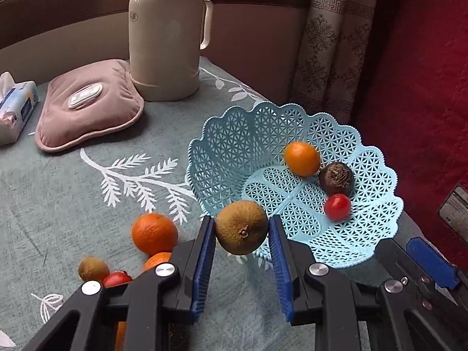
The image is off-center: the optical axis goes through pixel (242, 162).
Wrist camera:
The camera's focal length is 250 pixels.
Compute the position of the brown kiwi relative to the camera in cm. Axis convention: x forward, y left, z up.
[11.3, 0.0, -3.1]

